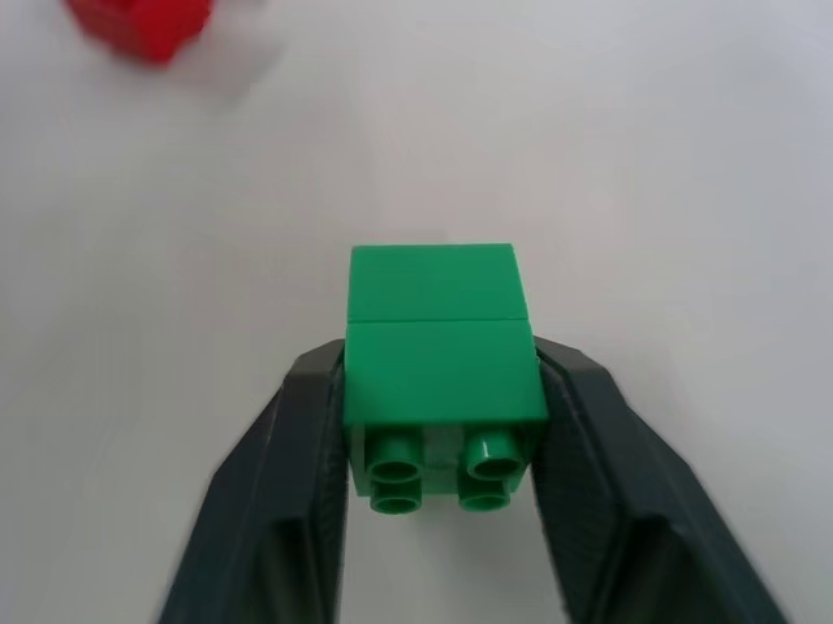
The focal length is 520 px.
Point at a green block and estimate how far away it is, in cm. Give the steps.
Pixel: (447, 408)
Edges: (345, 381), (538, 376)
Size in pixels = sqrt((538 - 345)^2 + (381 - 376)^2) = 193 px
Actual size ≈ 3.0 cm
Depth = focal length * actual size / size in pixels = 520 * 3.0 / 193 = 8.1 cm
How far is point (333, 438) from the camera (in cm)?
6.8
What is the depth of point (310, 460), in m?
0.062
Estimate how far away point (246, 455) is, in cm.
6.3
